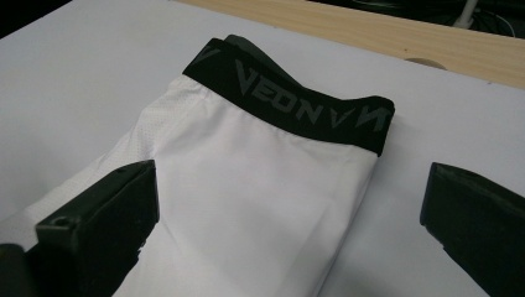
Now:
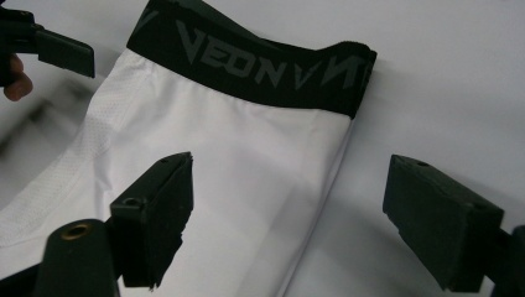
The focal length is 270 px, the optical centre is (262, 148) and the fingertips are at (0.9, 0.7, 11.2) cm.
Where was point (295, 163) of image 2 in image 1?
[329, 187]
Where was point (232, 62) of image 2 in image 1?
[277, 99]
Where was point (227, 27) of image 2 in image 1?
[276, 71]
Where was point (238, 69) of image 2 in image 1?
[282, 106]
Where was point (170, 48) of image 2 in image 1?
[226, 80]
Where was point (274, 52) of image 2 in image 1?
[313, 96]
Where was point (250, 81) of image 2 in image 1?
[292, 116]
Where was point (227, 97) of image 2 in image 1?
[271, 126]
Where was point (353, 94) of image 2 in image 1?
[381, 137]
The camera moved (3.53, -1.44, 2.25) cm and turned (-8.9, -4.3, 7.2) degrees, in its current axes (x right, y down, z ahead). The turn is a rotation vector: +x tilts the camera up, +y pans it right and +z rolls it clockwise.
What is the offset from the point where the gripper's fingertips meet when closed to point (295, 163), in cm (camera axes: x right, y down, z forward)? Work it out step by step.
Same point in image 1: (329, 187)
Lens distortion: small
Without the rotation = (329, 187) rotated by (8.9, 4.3, -7.2) degrees = (352, 135)
Shift in x = 352 − 295 = 57 px
Pixels from centre = 352 − 262 = 90 px
Depth = (focal length × move right − pixels from centre × move ahead) ÷ shift = (270 × 3.53 − 90 × 2.25) ÷ 57 = (953.1 − 202.5) ÷ 57 = 750.6 ÷ 57 = 13.2 cm
Right of the camera = (x − centre x) × depth ÷ focal length = (295 − 262) × 13.2 ÷ 270 = 1.6 cm
Down from the camera = (y − centre y) × depth ÷ focal length = (163 − 148) × 13.2 ÷ 270 = 0.7 cm
Offset = (right, down, depth) − fingertips = (1.6, 0.7, 13.2) − (0.9, 0.7, 11.2) = (0.7, 0.0, 2.0) cm
Between the fingers? no
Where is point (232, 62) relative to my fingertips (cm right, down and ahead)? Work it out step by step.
Same point in image 1: (277, 99)
Lens distortion: small
Without the rotation = (277, 99) rotated by (8.9, 4.3, -7.2) degrees = (289, 51)
Shift in x = 289 − 232 = 57 px
Pixels from centre = 289 − 262 = 27 px
Depth = (focal length × move right − pixels from centre × move ahead) ÷ shift = (270 × 3.53 − 27 × 2.25) ÷ 57 = (953.1 − 60.75) ÷ 57 = 892.35 ÷ 57 = 15.7 cm
Right of the camera = (x − centre x) × depth ÷ focal length = (232 − 262) × 15.7 ÷ 270 = -1.7 cm
Down from the camera = (y − centre y) × depth ÷ focal length = (62 − 148) × 15.7 ÷ 270 = -5.0 cm
Offset = (right, down, depth) − fingertips = (-1.7, -5.0, 15.7) − (0.9, 0.7, 11.2) = (-2.6, -5.7, 4.5) cm
Between the fingers? no
